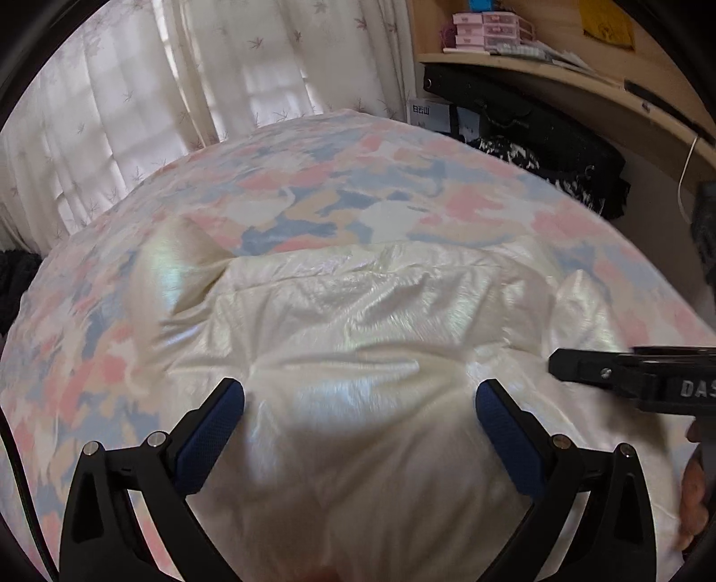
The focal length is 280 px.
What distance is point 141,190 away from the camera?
68.5 cm

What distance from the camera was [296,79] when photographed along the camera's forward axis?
2.732ft

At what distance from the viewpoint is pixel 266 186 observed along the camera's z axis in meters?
0.46

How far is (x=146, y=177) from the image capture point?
0.81m

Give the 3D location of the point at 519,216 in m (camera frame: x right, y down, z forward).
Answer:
(0.227, -0.122, 0.322)

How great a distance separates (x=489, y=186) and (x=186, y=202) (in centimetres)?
58.8

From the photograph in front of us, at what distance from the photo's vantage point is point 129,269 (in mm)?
362

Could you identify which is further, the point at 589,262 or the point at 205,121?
the point at 205,121

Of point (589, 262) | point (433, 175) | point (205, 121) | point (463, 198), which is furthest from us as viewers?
point (205, 121)

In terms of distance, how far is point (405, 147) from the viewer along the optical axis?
1.649 feet

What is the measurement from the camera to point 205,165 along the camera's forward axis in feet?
2.13

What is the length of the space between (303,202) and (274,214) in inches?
1.94

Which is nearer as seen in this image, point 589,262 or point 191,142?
point 589,262

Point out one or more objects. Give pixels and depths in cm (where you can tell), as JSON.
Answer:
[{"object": "wooden shelf", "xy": [560, 80]}, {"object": "shiny pearl-white puffer jacket", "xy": [358, 323]}, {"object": "dark bag", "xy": [537, 126], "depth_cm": 52.8}]

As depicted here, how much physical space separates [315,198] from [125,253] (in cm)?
39.9

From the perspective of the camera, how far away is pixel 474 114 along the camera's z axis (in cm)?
72.7

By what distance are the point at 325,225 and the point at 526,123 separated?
2.300 ft

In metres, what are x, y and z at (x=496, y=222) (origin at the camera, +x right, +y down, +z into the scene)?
(0.186, -0.109, 0.320)
